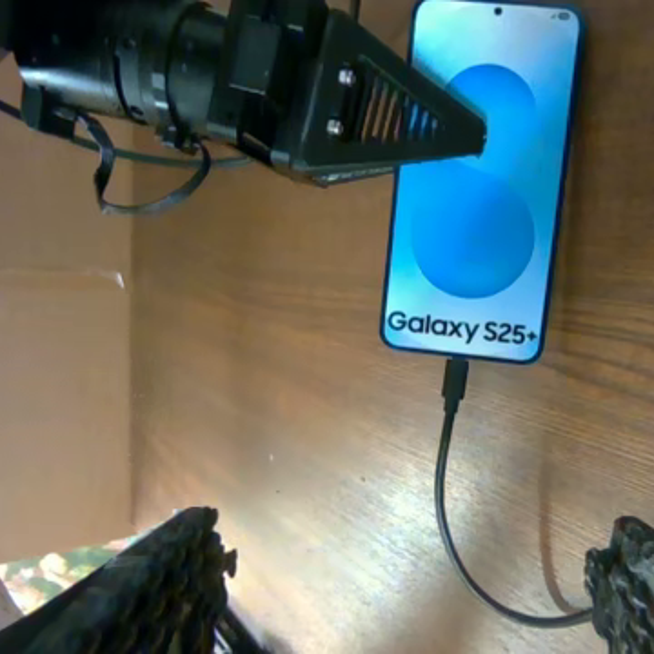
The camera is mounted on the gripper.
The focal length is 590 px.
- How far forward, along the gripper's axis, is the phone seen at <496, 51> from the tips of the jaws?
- 21.1 cm.
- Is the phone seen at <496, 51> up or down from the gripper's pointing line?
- Up.
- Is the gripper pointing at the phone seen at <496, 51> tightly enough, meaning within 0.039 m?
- Nope.
